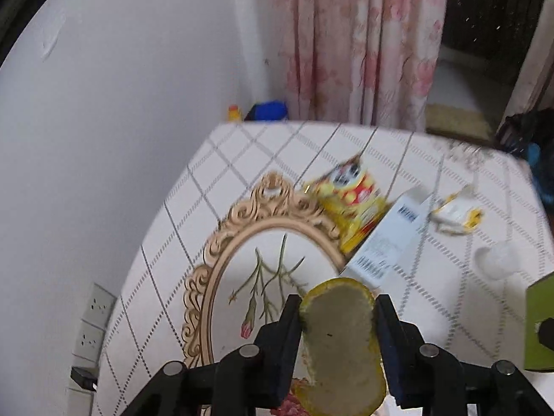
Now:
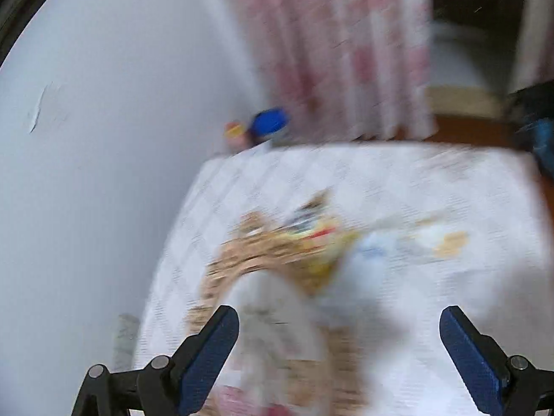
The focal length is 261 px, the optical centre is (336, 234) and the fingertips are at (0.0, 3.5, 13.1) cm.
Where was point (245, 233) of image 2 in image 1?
[263, 192]
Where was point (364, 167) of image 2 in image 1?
[385, 147]
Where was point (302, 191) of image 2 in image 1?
[325, 160]
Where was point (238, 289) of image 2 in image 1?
[252, 248]
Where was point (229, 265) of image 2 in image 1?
[244, 222]
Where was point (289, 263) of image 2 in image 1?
[314, 223]
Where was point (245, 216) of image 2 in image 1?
[264, 175]
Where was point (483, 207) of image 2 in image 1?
[496, 196]
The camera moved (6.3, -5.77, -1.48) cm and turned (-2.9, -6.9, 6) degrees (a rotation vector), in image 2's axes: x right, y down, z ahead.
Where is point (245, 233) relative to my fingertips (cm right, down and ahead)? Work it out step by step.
Match in image 1: (263, 192)
Lens distortion: small
With the camera's turn undone = (263, 192) rotated by (2.9, 6.9, -6) degrees = (291, 186)
Shift in y = 186 − 233 = -47 px
Pixels from centre = 186 − 234 = -48 px
Depth = (focal length × move down − pixels from centre × move ahead) / shift = (261 × (-5.77) − (-48) × (-1.48)) / (-47) = (-1505.97 − 71.04) / (-47) = -1577.01 / (-47) = 33.6 cm
Right of the camera ≈ -12.2 cm
Down from the camera ≈ -0.1 cm
Offset = (right, down, depth) − fingertips = (-12.2, -0.1, 33.6) − (0.0, 3.5, 13.1) = (-12.2, -3.6, 20.5) cm
Would the fingertips close on that exact spot? no
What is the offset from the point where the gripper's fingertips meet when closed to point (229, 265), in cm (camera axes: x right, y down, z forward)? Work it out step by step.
Match in image 1: (244, 222)
Lens distortion: small
With the camera's turn undone = (244, 222) rotated by (2.9, 6.9, -6) degrees = (276, 217)
Shift in y = 217 − 265 = -48 px
Pixels from centre = 217 − 234 = -17 px
Depth = (focal length × move down − pixels from centre × move ahead) / shift = (261 × (-5.77) − (-17) × (-1.48)) / (-48) = (-1505.97 − 25.16) / (-48) = -1531.13 / (-48) = 31.9 cm
Right of the camera ≈ -14.0 cm
Down from the camera ≈ 4.1 cm
Offset = (right, down, depth) − fingertips = (-14.0, 4.1, 31.9) − (0.0, 3.5, 13.1) = (-14.0, 0.6, 18.8) cm
Would the fingertips close on that exact spot? no
